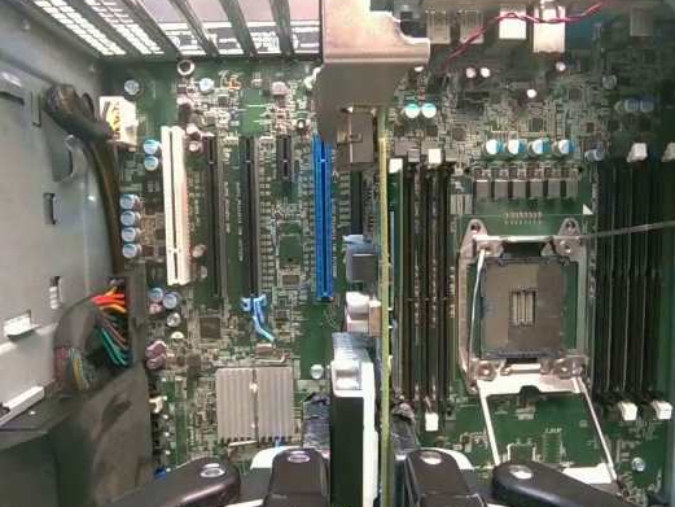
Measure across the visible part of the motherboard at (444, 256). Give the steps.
True size ≈ 31.6 cm
Edges: (126, 253), (671, 259)
Apparent size = √((671 − 126)² + (259 − 253)²) = 545 px
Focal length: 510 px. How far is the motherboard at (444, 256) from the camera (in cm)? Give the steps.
Distance from the camera = focal length × true size ÷ apparent size = 510 × 31.6 ÷ 545 = 29.6 cm
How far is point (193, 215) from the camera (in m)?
0.290
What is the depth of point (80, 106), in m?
0.238
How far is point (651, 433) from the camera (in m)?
0.308
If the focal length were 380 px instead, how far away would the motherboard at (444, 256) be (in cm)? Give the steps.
Distance from the camera = focal length × true size ÷ apparent size = 380 × 31.6 ÷ 545 = 22.0 cm
